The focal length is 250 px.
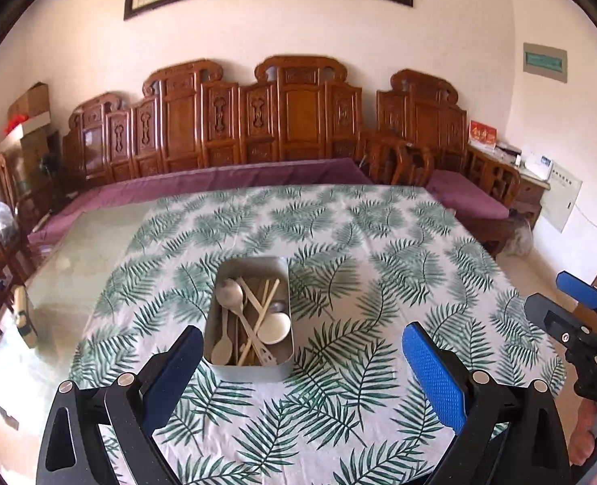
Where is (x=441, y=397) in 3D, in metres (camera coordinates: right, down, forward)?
(0.054, 0.058, 0.069)

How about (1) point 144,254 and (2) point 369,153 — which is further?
(2) point 369,153

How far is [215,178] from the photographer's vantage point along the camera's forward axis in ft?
3.86

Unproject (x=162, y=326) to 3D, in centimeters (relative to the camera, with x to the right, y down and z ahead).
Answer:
(-23.7, 14.3, 36.7)

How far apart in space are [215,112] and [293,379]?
4.585 feet

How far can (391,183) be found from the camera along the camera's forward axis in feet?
3.21

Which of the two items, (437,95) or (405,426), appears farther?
(437,95)

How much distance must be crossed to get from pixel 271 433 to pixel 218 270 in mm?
272

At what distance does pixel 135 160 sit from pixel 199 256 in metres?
1.23

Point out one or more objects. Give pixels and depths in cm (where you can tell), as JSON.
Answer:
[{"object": "carved wooden bench", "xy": [263, 115], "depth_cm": 126.6}, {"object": "metal spoon", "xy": [231, 294], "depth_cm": 37.6}, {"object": "side cabinet", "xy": [530, 183]}, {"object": "pale plastic spoon", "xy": [223, 349], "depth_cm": 32.7}, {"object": "grey metal tray", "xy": [250, 371], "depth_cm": 27.5}, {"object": "white ceramic spoon", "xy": [275, 326], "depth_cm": 35.8}]

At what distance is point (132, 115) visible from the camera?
115.3 cm

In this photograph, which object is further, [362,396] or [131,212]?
[131,212]

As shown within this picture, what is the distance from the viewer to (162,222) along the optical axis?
0.64m

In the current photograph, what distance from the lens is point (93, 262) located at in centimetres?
49.5

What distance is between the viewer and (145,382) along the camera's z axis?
6.6 centimetres

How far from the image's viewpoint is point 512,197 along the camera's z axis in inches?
40.20

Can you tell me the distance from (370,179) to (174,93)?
4.058 ft

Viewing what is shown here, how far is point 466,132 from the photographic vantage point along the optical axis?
4.393ft
